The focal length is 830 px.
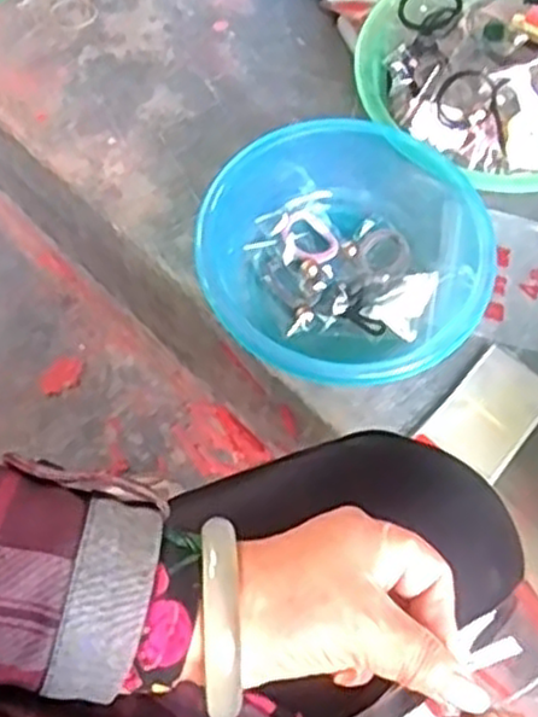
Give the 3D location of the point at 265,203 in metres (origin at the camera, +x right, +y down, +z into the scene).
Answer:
(-0.003, -0.132, 0.699)

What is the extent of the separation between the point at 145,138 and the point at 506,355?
1.220 ft

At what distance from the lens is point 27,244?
0.919 meters

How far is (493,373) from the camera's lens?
26.18 inches

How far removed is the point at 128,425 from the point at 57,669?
52.8cm

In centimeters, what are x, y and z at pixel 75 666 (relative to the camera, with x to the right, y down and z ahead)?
(-7.1, 11.2, 30.9)

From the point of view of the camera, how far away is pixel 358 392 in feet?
2.156

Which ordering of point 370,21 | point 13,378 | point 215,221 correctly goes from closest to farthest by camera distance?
point 215,221 → point 370,21 → point 13,378

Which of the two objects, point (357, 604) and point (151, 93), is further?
point (151, 93)

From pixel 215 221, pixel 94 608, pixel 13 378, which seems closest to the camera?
pixel 94 608

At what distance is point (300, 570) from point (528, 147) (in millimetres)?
488

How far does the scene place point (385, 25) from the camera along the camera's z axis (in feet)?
2.363

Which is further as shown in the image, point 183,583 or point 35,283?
point 35,283

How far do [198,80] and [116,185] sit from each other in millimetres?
139

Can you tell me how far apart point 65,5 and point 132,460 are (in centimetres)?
45.9

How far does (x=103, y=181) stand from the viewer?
2.389 feet

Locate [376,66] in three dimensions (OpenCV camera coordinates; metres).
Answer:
(0.096, -0.259, 0.722)

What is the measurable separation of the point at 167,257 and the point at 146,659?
0.439 metres

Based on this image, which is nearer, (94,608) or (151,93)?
(94,608)

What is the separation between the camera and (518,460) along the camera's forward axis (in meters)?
0.646

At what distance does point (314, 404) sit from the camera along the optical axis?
66.0 centimetres

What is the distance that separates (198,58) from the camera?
78.4 centimetres

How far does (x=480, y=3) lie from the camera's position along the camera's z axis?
720 mm
